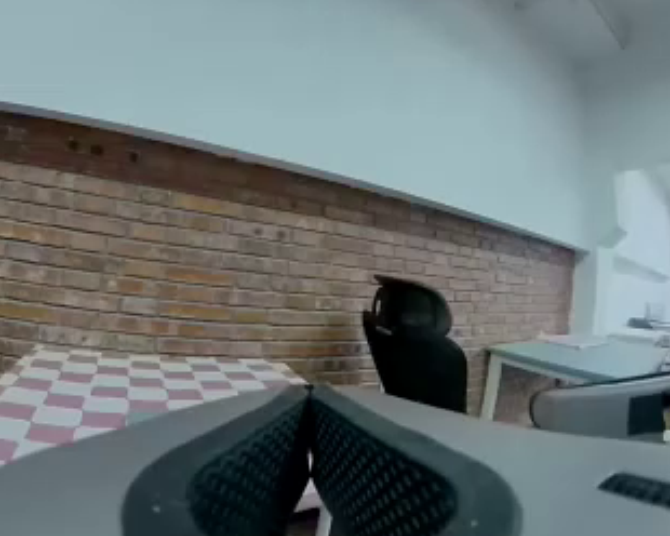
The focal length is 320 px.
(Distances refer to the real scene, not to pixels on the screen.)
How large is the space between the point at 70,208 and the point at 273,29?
2.951 feet

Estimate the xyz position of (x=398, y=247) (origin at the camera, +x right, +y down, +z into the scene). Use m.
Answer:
(0.278, -0.087, 1.416)

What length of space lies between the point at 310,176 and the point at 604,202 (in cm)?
253.5

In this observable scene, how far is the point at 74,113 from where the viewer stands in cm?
66.7

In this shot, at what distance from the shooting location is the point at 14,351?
0.716 m

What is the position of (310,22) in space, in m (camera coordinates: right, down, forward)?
(-0.077, -0.905, 1.006)

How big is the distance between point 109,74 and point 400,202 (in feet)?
3.926

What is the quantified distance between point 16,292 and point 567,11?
349.8cm

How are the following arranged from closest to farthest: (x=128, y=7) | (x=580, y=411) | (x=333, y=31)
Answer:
1. (x=580, y=411)
2. (x=128, y=7)
3. (x=333, y=31)

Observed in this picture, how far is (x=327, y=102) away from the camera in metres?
1.062

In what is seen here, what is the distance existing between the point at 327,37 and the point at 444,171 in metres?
0.747

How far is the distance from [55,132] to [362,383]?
1.444 metres

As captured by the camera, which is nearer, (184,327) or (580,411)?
(580,411)

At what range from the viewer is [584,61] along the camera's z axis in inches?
87.88

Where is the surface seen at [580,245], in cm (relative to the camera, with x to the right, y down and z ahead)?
(185.4, -12.7, 219.3)

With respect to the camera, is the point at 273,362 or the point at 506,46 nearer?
the point at 273,362

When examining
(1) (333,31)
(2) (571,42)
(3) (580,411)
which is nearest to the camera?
(3) (580,411)

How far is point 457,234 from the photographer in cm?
160.9

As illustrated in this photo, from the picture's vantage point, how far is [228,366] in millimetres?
989

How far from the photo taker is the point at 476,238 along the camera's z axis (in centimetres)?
169.4

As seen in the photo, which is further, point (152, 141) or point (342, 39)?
point (342, 39)

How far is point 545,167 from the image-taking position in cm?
187.8

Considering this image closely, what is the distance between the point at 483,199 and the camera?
1523 millimetres
